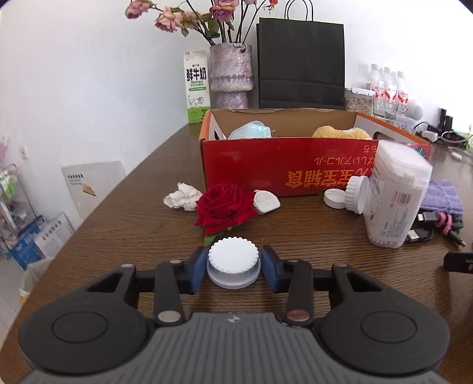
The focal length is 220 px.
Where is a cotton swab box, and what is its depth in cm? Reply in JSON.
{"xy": [396, 194], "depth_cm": 13.5}
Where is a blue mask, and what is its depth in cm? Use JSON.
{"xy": [250, 131], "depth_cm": 22.9}
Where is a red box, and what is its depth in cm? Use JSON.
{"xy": [266, 165], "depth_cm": 22.2}
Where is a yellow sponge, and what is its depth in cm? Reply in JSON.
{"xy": [341, 133], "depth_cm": 30.3}
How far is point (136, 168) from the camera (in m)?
0.354
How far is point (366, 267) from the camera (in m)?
0.151
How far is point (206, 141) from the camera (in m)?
0.207
